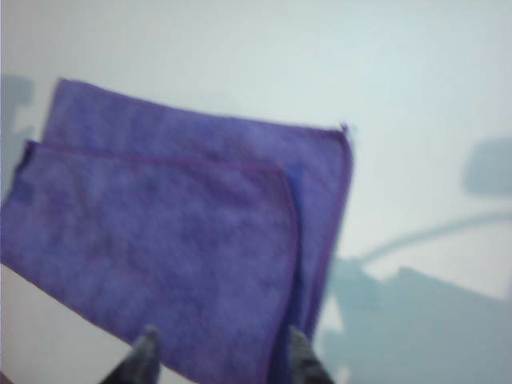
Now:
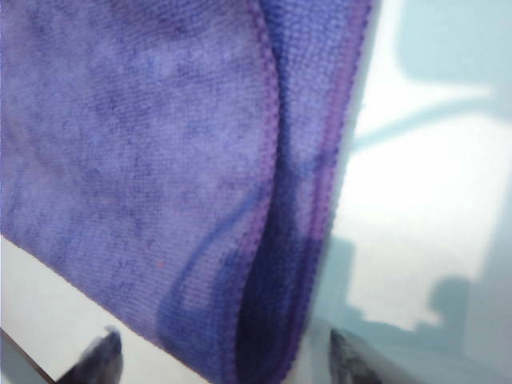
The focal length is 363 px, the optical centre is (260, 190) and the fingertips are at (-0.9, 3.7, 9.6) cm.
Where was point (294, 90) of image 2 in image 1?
[305, 240]
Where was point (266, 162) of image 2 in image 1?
[290, 274]
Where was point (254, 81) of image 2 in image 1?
[285, 233]
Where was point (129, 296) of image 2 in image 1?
[190, 354]
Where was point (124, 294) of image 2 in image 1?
[186, 353]
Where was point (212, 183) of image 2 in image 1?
[255, 284]
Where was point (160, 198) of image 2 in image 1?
[217, 291]
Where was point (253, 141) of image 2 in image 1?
[282, 262]
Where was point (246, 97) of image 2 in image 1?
[280, 240]
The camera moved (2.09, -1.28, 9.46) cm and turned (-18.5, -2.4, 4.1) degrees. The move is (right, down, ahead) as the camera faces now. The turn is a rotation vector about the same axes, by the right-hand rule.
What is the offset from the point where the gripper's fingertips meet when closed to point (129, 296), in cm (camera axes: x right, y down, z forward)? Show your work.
In image 1: (190, 354)
Lens distortion: small
With the camera's turn undone = (190, 354) rotated by (18.5, 2.4, -4.1) degrees = (218, 230)
Parallax in x = 218 - 129 = 89 px
Pixels from centre = 218 - 260 = -42 px
Depth = (focal length * move right - pixels from centre * move ahead) / parallax = (363 * 2.09 - (-42) * 9.46) / 89 = (758.67 - (-397.32)) / 89 = 1155.99 / 89 = 13.0 cm
Right of the camera = (x - centre x) * depth / focal length = (129 - 260) * 13.0 / 363 = -4.7 cm
Down from the camera = (y - centre y) * depth / focal length = (296 - 190) * 13.0 / 363 = 3.8 cm
From the fingertips = (right, down, depth) - fingertips = (-4.7, 3.8, 13.0) - (-0.9, 3.7, 9.6) = (-3.8, 0.1, 3.4) cm
Would the fingertips close on that exact spot? no
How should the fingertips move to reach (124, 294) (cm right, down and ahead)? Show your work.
In image 1: (186, 353)
Lens distortion: small
With the camera's turn undone = (186, 353) rotated by (18.5, 2.4, -4.1) degrees = (214, 229)
Parallax in x = 214 - 124 = 90 px
Pixels from centre = 214 - 260 = -46 px
Depth = (focal length * move right - pixels from centre * move ahead) / parallax = (363 * 2.09 - (-46) * 9.46) / 90 = (758.67 - (-435.16)) / 90 = 1193.83 / 90 = 13.3 cm
Right of the camera = (x - centre x) * depth / focal length = (124 - 260) * 13.3 / 363 = -5.0 cm
Down from the camera = (y - centre y) * depth / focal length = (294 - 190) * 13.3 / 363 = 3.8 cm
From the fingertips = (right, down, depth) - fingertips = (-5.0, 3.8, 13.3) - (-0.9, 3.7, 9.6) = (-4.1, 0.1, 3.7) cm
Would the fingertips close on that exact spot? no
